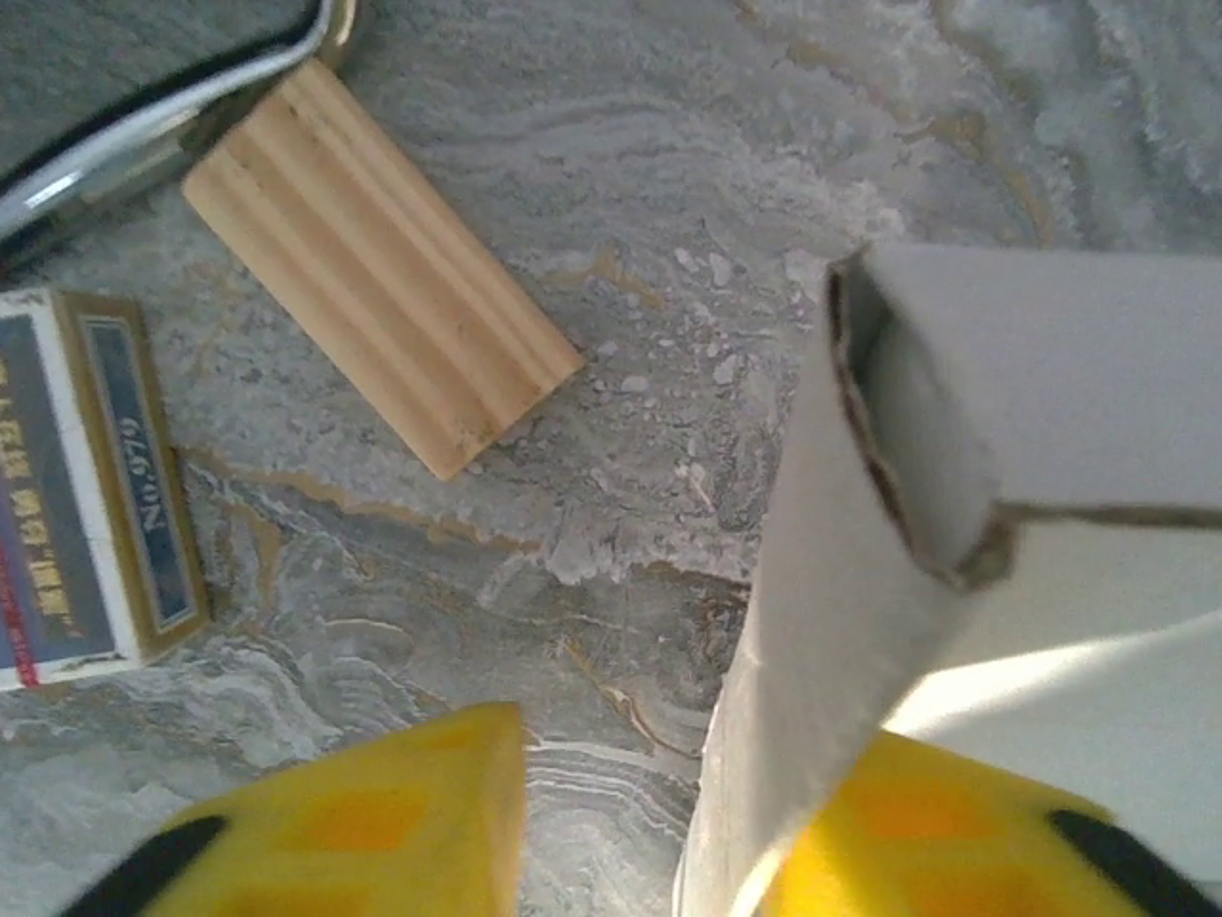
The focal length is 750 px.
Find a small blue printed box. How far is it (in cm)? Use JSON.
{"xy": [84, 488], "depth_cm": 11.3}
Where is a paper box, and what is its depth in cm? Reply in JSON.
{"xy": [1072, 383], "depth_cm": 10.4}
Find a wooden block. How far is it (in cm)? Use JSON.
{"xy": [380, 268], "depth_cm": 11.2}
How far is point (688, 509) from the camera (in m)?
0.132
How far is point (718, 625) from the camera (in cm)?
13.5
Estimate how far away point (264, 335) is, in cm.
12.8
